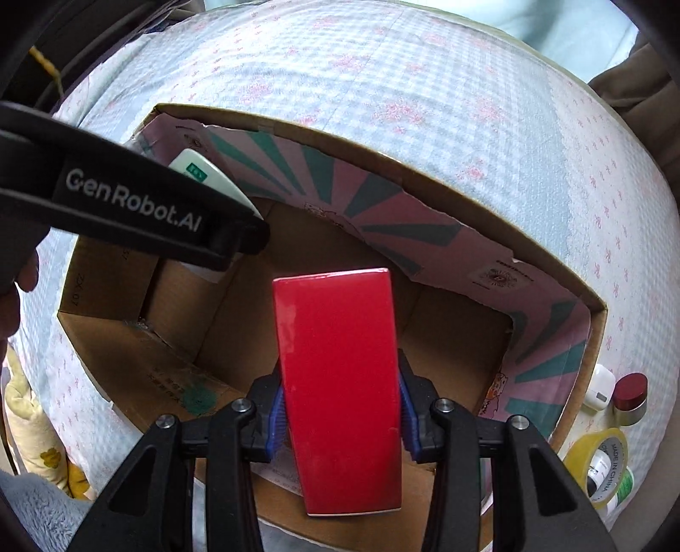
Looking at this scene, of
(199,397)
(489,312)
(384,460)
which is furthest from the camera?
(489,312)

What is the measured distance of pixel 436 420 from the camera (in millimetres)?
67

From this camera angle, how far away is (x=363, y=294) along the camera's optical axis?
0.085 meters

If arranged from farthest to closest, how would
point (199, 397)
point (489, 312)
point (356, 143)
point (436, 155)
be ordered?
point (436, 155) > point (489, 312) > point (199, 397) > point (356, 143)

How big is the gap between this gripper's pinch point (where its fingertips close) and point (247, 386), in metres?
0.101

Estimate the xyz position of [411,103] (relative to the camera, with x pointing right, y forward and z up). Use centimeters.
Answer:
(7.2, 20.7, 19.1)

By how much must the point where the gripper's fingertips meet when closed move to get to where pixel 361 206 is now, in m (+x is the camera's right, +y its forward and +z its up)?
(0.010, 0.009, 0.083)

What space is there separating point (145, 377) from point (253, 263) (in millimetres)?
119

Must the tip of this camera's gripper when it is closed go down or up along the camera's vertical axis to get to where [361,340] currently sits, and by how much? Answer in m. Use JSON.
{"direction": "up", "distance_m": 0.021}

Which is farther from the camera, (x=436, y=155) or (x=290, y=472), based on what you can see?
(x=436, y=155)

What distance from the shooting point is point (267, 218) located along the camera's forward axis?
0.647 feet

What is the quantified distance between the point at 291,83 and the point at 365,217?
0.218 meters

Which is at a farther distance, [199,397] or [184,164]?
[199,397]

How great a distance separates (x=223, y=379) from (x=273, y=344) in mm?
54

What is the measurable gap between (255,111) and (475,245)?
25.6 centimetres

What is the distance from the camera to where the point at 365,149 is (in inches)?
3.88

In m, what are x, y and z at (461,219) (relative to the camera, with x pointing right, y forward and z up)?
(0.053, 0.103, 0.032)

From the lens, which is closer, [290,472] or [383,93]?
[290,472]

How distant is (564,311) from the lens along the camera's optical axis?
11.0 cm

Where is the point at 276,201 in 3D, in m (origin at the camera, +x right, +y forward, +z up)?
(-0.051, 0.196, 0.072)

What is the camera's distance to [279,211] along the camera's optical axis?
196 millimetres

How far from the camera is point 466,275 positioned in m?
0.145

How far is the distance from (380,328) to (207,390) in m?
0.140

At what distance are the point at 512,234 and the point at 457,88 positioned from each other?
24.3 centimetres

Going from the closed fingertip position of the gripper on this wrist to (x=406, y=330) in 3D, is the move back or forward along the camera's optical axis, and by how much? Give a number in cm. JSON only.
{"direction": "forward", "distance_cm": 5.3}

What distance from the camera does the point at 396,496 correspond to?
2.99 inches

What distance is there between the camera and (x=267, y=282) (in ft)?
0.637
